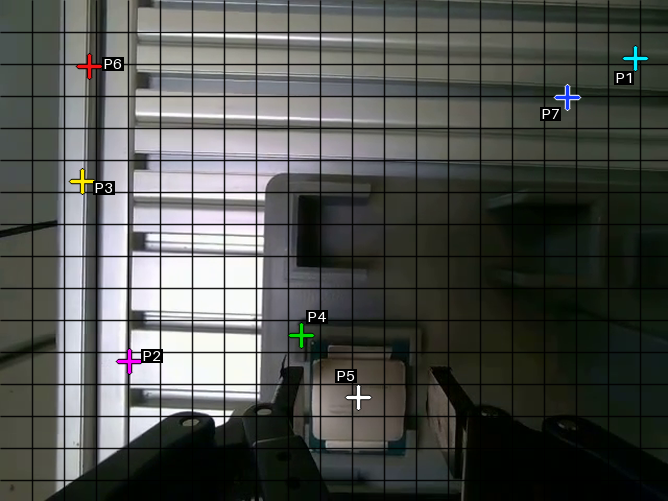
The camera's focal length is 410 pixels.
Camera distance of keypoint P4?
193 mm
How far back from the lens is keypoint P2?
209 mm
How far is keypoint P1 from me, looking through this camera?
202 mm
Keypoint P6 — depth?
203 mm
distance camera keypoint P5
186 mm
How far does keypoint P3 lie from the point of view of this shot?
203 mm
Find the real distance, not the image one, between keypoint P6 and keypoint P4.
169 mm
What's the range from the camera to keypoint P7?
204 mm
